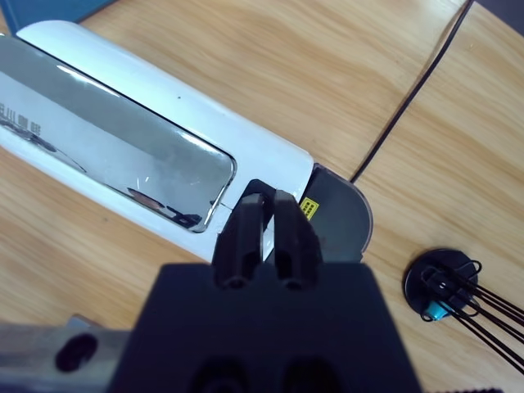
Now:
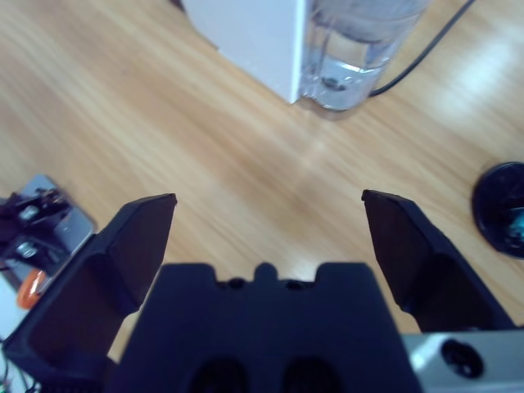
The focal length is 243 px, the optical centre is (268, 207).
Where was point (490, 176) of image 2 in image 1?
[416, 264]
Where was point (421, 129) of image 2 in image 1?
hidden
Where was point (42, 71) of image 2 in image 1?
[29, 226]
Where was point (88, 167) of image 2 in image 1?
[107, 302]
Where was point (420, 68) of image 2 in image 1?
[359, 177]
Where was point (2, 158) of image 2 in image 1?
[33, 304]
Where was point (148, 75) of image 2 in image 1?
[127, 219]
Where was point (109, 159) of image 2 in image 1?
[121, 294]
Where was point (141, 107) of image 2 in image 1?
[131, 249]
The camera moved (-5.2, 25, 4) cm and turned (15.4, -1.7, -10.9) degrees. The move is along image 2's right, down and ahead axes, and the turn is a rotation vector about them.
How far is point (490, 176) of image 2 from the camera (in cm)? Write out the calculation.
Same point in image 1: (416, 264)
Lens distortion: small
Corrected for the turn = (416, 264) rotated by (-15.4, 1.7, 10.9) degrees = (424, 375)
Disparity in y = 375 - 176 = 199 px
Pixels from centre = 375 - 207 = 168 px
Depth = (focal length × move down - pixels from centre × move ahead) / disparity = (243 × 25 - 168 × 4) / 199 = (6075 - 672) / 199 = 5403 / 199 = 27.2 cm
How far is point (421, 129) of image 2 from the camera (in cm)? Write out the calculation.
Same point in image 1: hidden, so can't triangulate
Depth ≈ 29.1 cm
